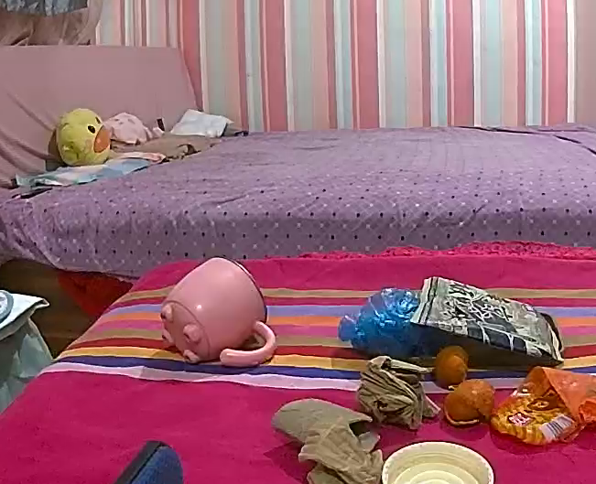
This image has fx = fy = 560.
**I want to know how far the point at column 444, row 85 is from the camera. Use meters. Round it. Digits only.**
2.94

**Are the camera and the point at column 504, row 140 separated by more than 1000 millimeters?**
Yes

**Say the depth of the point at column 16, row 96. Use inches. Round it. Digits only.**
72

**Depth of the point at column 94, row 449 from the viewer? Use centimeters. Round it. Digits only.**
35

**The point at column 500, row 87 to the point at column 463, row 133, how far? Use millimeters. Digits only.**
742

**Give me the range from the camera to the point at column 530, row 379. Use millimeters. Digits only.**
373

